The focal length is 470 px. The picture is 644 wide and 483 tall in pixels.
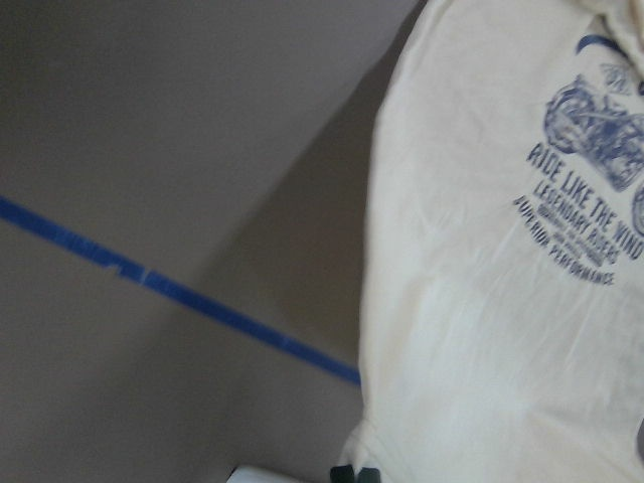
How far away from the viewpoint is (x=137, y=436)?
279 mm

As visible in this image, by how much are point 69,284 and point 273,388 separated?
13.6 cm

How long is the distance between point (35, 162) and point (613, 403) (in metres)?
0.44

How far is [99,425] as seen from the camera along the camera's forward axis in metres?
0.27

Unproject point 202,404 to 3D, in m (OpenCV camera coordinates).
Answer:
(-0.074, 0.098, 0.288)

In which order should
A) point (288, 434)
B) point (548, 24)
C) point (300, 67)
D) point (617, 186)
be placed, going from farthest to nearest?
point (617, 186) > point (548, 24) > point (288, 434) > point (300, 67)

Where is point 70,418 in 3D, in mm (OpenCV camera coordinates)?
(-143, 99, 266)

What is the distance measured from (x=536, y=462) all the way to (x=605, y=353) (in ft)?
0.35

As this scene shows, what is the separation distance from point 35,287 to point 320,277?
0.534 ft

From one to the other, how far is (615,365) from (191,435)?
327mm

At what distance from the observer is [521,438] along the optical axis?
0.33m

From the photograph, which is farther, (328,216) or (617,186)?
(617,186)

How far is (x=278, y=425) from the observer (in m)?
0.31

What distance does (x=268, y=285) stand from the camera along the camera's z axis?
0.972 ft

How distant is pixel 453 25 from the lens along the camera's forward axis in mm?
309

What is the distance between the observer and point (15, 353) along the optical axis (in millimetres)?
251

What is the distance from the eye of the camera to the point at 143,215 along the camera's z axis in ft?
0.87

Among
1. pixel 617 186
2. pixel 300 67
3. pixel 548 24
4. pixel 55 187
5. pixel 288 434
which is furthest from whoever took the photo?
pixel 617 186

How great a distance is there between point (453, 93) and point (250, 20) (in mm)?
138

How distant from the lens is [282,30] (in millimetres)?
274

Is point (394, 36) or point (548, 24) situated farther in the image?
point (548, 24)

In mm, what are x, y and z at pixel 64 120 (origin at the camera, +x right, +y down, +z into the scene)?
(-136, -65, 246)
